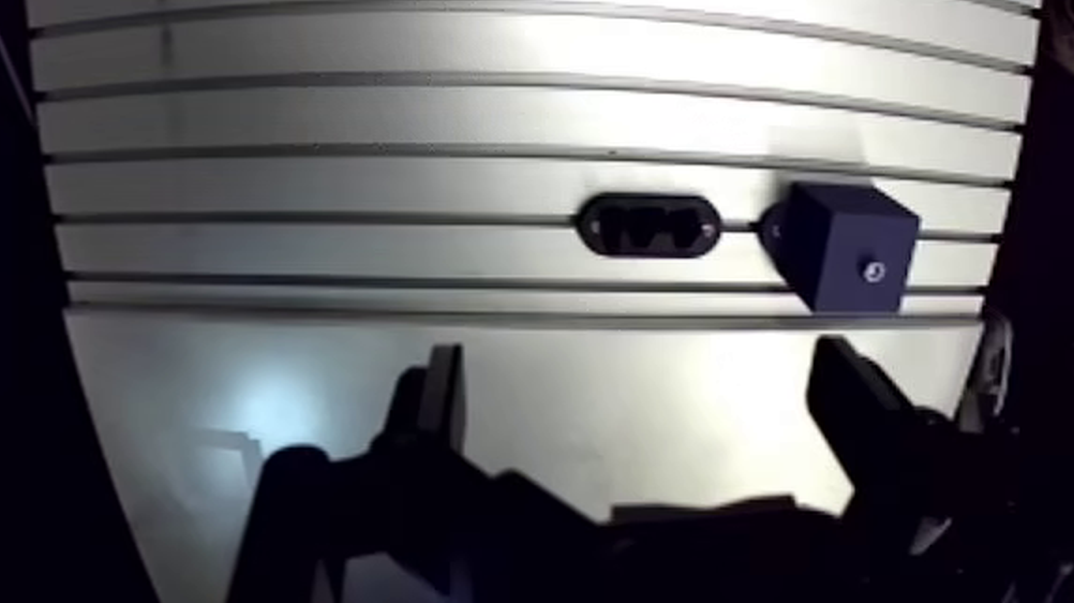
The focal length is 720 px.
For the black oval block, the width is 4.5 cm.
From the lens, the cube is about 44.9 cm away.
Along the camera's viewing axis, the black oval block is 49.2 cm out.
